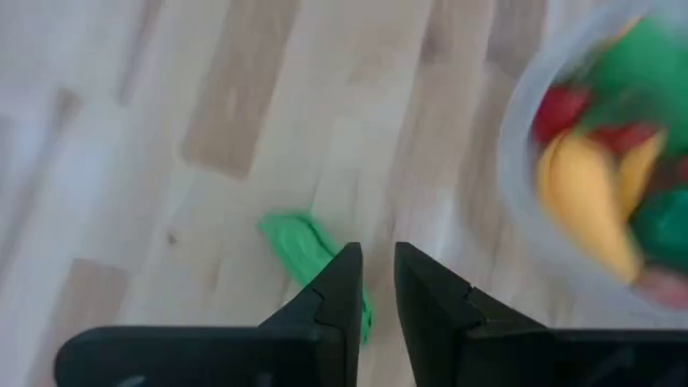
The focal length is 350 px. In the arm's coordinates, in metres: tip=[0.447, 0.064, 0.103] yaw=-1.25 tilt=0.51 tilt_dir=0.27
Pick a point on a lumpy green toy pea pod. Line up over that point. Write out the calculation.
Lumpy green toy pea pod: at (660, 216)
Spot straight below the gripper: (357, 252)
Offset right in the image ≈ 0.157 m
Offset up in the image ≈ 0.018 m
Image right, in the arm's axes = (cos(yaw), sin(yaw)) = (cos(-1.25), sin(-1.25)) = (0.315, -0.949)
Image up, in the arm's axes = (-sin(yaw), cos(yaw)) = (0.949, 0.315)
Move = offset right · image right + offset up · image up = 0.157 · (0.315, -0.949) + 0.018 · (0.949, 0.315) = (0.067, -0.143) m
New position = tip + move = (0.447, 0.064) + (0.067, -0.143) = (0.514, -0.079) m
Distance to move = √(0.067² + (-0.143)²) = 0.158 m
Lined up to begin with (within 0.02 m)? 0.158 ≥ 0.02, so no
